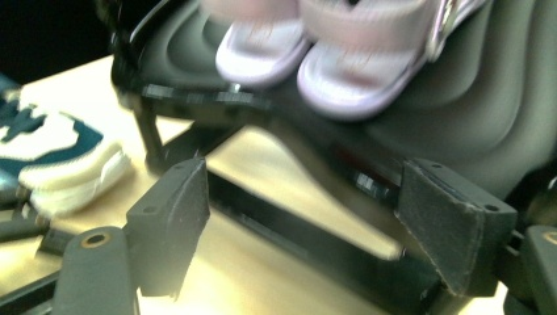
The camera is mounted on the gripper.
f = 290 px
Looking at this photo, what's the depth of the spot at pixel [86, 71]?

43.4 centimetres

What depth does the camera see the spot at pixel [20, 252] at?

20.5 centimetres

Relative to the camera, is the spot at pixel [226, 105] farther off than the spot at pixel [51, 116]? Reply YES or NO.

NO

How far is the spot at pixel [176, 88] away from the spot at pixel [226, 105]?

3.5 centimetres

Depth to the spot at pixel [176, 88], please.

16.9 centimetres

